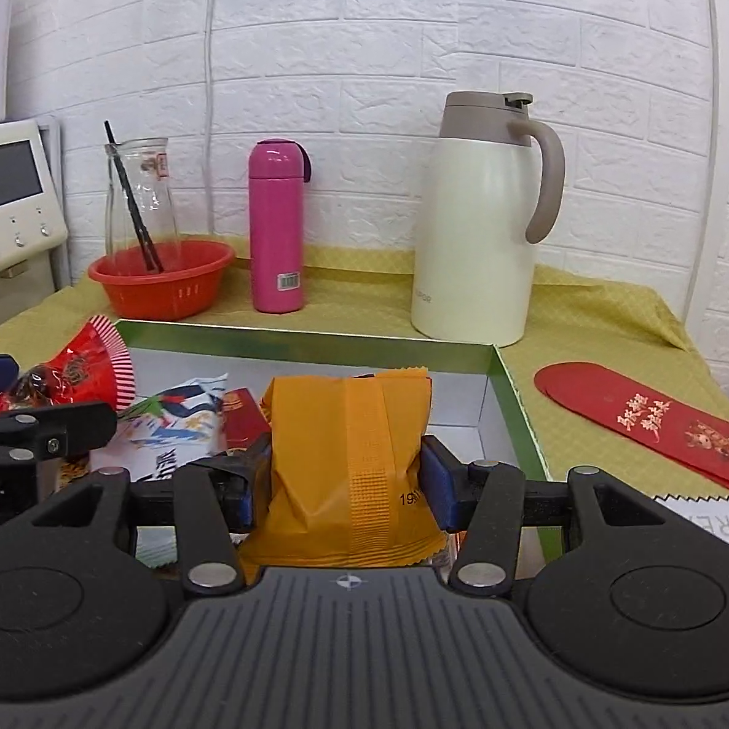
[request] Vertical direction only, in the image: which way is the pink bottle from the orange snack packet, up or down?
[reply] up
[request] Determine whether the cream thermos jug must move left or right to become horizontally centred in the image.
[reply] left
[request] Would a person carrying the red envelope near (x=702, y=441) over to the pink bottle have to move it toward the right or the left side of the photo?
[reply] left
[request] The red envelope is fixed. To meet it, should the pink bottle go farther from the camera or closer to the camera? Reply with one of those two words.
[reply] closer
[request] What horizontal direction, left or right, takes the cream thermos jug to the orange snack packet in this picture?
[reply] left
